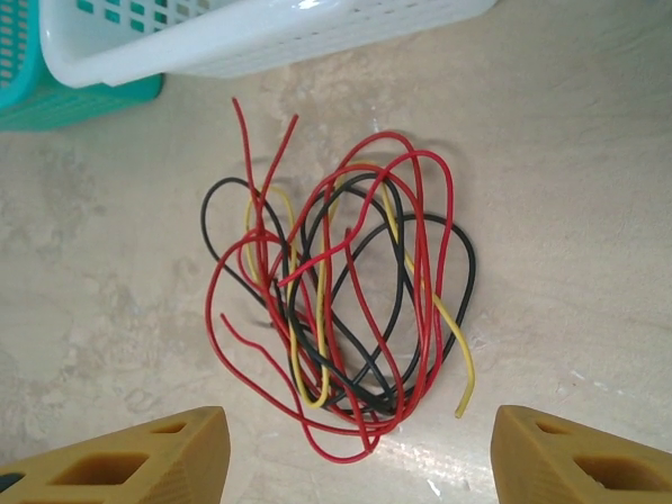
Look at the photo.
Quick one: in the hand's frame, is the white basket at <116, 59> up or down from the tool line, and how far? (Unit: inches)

up by 2.6

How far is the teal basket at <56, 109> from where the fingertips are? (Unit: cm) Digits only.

37.0

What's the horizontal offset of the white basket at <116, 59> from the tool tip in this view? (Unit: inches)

left by 4.5

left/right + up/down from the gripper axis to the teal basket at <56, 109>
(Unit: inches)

left by 9.2, up by 1.1

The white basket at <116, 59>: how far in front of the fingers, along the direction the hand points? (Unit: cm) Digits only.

15.6

